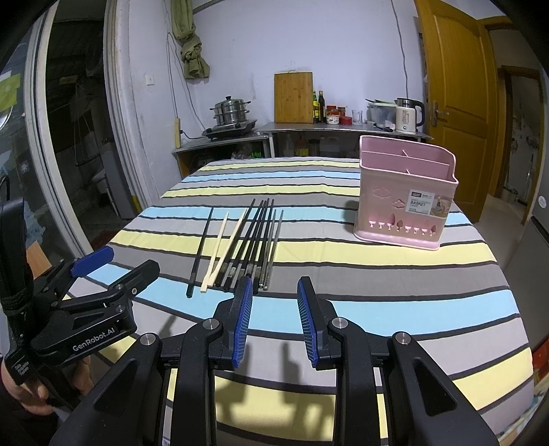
Operator: How far away does pixel x=180, y=302 sit from the point where this was shot?
A. 18.9 in B. 9.3 in C. 38.5 in D. 78.4 in
Robot: B. 9.3 in
Operator: From where the camera sits, does pixel x=164, y=234 lie nearer than pixel x=202, y=256?
A. No B. Yes
Robot: A. No
Operator: Of pixel x=313, y=221 and pixel x=448, y=259, which is a longer way from the camera?
A. pixel x=448, y=259 B. pixel x=313, y=221
Robot: B. pixel x=313, y=221
Operator: Estimate depth: pixel x=443, y=295.
A. 7.2 in B. 13.0 in
Robot: A. 7.2 in
Operator: Give me the depth of pixel x=131, y=94.
A. 286.3 in B. 35.6 in C. 142.9 in D. 71.3 in
Robot: B. 35.6 in
